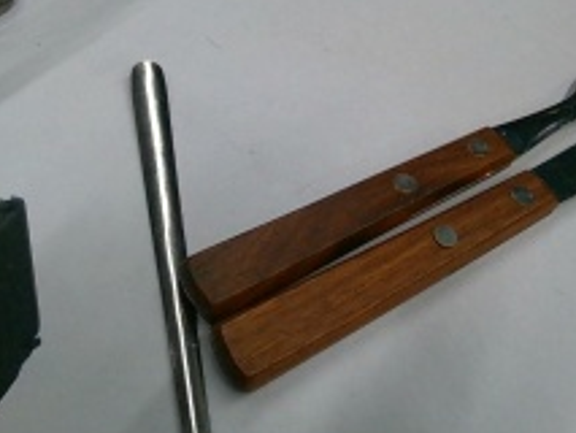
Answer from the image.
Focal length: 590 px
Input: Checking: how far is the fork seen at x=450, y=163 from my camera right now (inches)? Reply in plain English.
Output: Estimated at 6 inches.
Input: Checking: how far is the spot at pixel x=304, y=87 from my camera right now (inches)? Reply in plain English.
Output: Estimated at 7 inches.
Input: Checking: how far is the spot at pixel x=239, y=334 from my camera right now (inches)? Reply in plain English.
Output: Estimated at 5 inches.
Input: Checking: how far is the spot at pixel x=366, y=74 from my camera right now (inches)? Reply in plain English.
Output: Estimated at 8 inches.
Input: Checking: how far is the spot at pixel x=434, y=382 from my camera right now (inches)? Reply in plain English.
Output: Estimated at 5 inches.
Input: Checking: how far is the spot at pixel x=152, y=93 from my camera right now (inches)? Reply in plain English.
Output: Estimated at 7 inches.
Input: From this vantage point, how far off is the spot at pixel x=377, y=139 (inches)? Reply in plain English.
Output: About 7 inches.
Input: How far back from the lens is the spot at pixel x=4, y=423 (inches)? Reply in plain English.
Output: It's 5 inches away.
